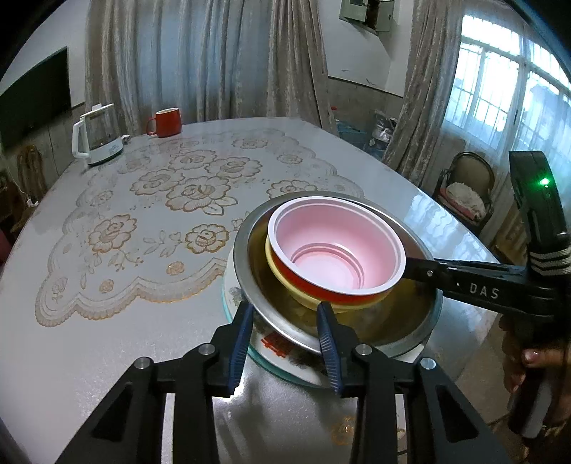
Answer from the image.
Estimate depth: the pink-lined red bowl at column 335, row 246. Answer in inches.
8.3 inches
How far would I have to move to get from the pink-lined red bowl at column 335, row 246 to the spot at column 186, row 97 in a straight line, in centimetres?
182.2 centimetres
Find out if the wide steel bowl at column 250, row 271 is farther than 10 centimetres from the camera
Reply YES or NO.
YES
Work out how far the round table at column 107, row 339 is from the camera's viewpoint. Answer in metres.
0.148 metres
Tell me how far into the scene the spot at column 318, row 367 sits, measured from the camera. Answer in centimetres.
13.1 centimetres
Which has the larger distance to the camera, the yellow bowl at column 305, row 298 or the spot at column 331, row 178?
the spot at column 331, row 178
